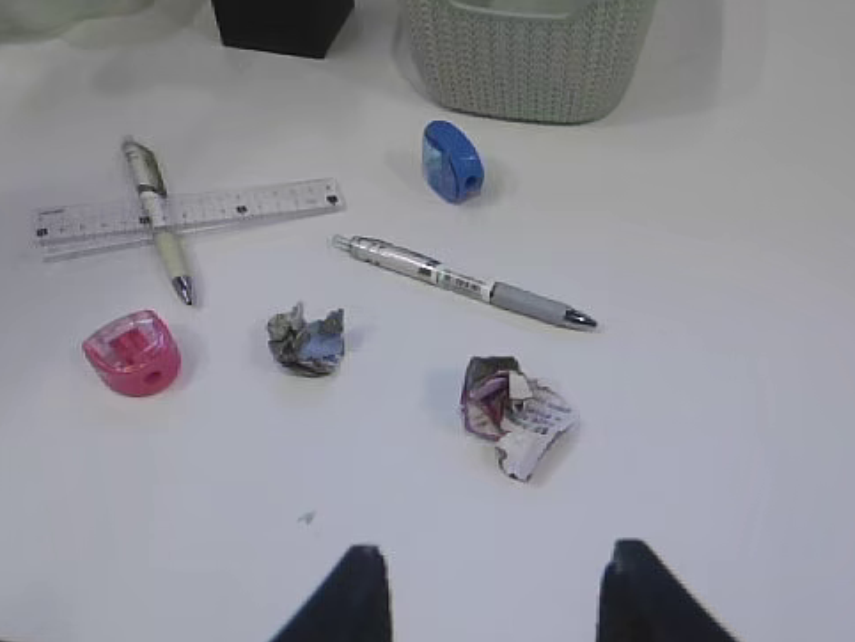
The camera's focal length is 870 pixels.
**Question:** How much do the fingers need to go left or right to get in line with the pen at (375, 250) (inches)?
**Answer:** left by 2.1 inches

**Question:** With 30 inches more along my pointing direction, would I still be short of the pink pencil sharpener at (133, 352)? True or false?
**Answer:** false

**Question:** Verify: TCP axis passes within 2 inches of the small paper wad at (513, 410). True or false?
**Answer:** false

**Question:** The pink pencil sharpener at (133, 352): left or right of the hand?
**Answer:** left

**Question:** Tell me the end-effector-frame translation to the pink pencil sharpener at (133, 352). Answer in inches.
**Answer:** left by 6.4 inches, then down by 3.2 inches, then forward by 11.1 inches

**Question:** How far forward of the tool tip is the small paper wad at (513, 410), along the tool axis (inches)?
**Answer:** 9.8 inches

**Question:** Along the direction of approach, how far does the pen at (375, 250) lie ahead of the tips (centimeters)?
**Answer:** 35.0 centimeters

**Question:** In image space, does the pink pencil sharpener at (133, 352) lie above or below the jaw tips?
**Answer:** above

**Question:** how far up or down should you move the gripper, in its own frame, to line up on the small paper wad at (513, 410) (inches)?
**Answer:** down by 3.9 inches

